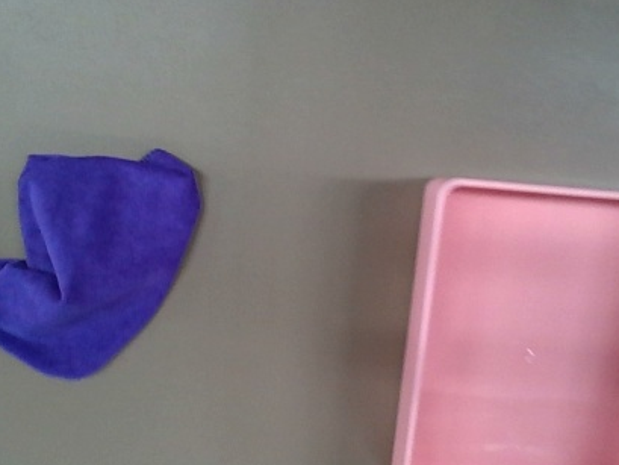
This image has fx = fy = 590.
Q1. Guess how far the surface at (177, 205) is from the lens. [centimeters]
A1. 47.7 cm.

Q2. What distance separates the surface at (274, 241) from the camera, in centimeters?
A2. 49.6 cm.

Q3. I'd like the distance from the camera to the surface at (465, 41). [centimeters]
A3. 46.2 cm.

Q4. For this image, determine the depth of the surface at (202, 293). [centimeters]
A4. 50.7 cm.

Q5. So how far away from us is the surface at (112, 5) in this picture, in centimeters?
A5. 46.2 cm.

Q6. What depth would a depth sensor at the camera report for the surface at (192, 356), in centimeters?
A6. 51.8 cm.

